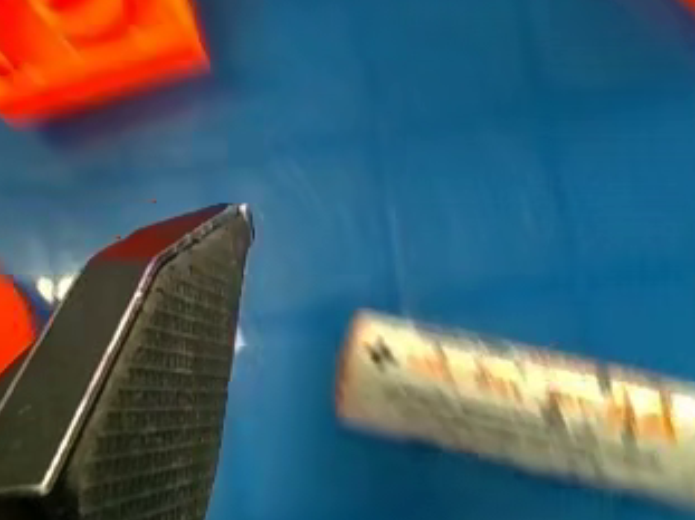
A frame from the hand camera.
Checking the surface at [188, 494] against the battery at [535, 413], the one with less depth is the surface at [188, 494].
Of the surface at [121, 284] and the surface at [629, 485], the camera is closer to the surface at [121, 284].
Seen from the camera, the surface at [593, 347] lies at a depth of 5in.
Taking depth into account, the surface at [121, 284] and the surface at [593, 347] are 3in apart.
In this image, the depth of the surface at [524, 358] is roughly 5in.
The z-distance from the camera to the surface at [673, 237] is 5in.
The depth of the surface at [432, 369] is 5in.
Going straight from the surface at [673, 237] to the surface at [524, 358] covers 1in.
